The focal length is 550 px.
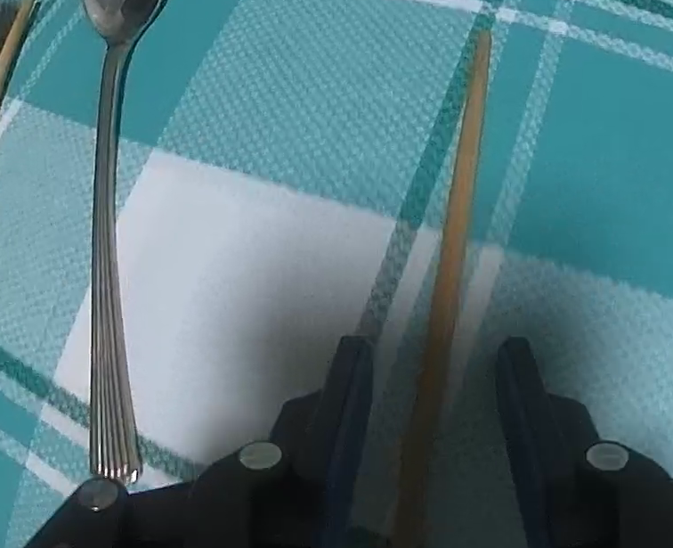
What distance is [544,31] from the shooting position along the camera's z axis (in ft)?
0.472

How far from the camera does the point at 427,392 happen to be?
0.415 ft

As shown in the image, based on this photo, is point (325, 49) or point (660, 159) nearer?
point (660, 159)

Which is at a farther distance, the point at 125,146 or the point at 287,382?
the point at 125,146

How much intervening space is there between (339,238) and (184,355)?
5.1cm

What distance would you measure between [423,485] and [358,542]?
2.1 cm

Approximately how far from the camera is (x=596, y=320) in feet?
0.400

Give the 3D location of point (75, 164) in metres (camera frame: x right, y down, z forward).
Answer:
(-0.086, -0.032, 0.161)

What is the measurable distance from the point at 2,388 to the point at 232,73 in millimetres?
123

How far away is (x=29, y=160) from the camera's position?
0.542 feet

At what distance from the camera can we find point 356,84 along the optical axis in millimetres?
150

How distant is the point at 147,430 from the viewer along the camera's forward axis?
0.136m

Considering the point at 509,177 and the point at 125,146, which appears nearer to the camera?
the point at 509,177

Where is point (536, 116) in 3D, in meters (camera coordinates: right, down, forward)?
(0.054, -0.043, 0.138)

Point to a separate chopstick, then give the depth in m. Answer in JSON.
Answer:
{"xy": [471, 171], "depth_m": 0.137}

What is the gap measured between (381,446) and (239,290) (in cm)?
5.3

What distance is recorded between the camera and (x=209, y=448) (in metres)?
0.132

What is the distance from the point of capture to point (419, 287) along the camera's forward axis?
0.133m
